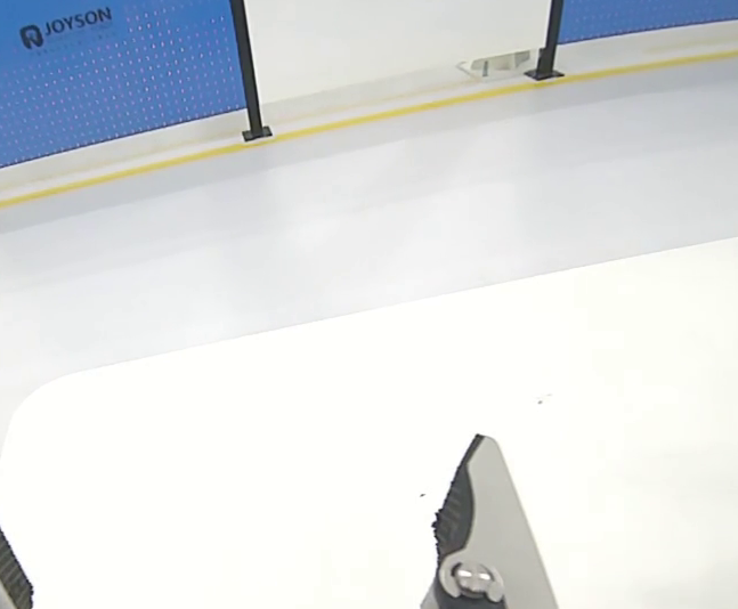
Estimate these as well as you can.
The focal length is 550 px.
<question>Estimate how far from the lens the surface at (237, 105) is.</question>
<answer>approx. 271.1 cm</answer>
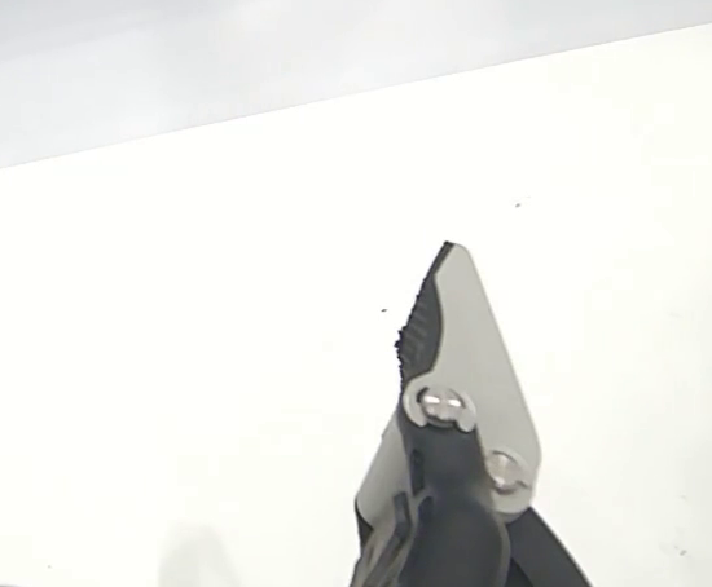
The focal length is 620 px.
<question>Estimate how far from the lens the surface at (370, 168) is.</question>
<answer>approx. 41.2 cm</answer>
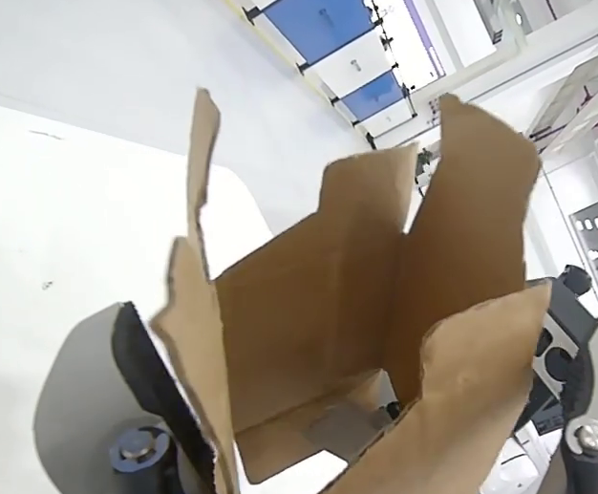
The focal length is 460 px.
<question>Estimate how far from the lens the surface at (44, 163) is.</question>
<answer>approx. 41.7 cm</answer>
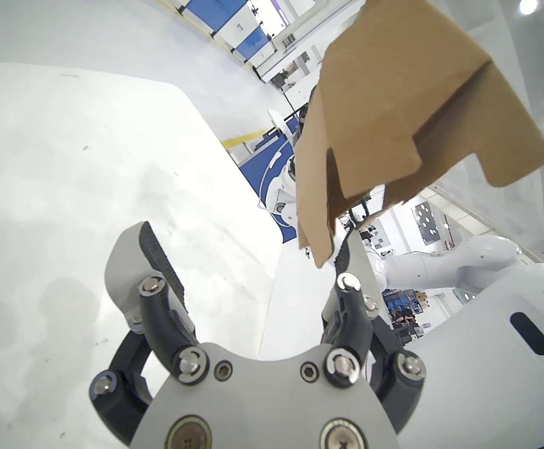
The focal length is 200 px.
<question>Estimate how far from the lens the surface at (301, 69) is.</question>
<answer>approx. 578.5 cm</answer>
